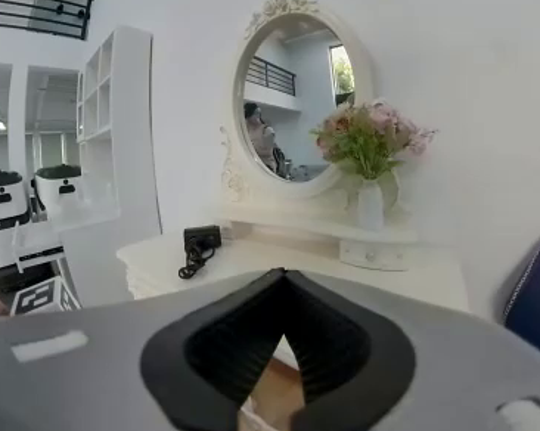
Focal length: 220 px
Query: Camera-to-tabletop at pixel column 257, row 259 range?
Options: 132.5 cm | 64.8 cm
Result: 64.8 cm
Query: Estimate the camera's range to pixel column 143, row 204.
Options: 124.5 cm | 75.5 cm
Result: 124.5 cm
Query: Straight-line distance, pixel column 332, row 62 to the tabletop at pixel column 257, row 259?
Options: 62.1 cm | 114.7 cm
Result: 62.1 cm
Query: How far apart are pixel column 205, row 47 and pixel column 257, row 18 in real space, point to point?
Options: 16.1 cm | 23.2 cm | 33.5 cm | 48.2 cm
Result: 33.5 cm
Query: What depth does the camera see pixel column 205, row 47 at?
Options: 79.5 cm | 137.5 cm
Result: 79.5 cm
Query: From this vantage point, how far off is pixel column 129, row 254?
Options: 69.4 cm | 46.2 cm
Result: 69.4 cm
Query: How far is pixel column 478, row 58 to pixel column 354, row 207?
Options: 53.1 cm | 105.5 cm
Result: 53.1 cm
